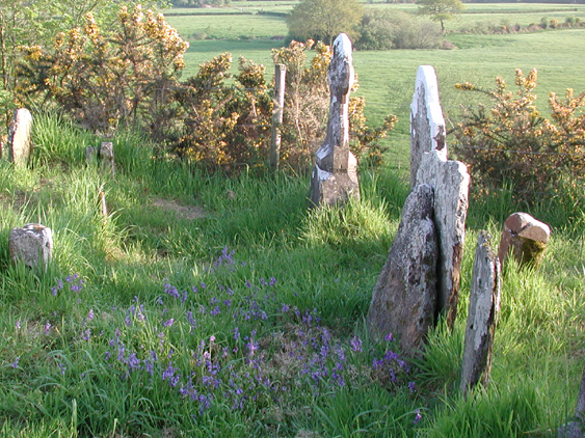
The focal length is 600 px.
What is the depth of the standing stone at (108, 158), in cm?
730.9
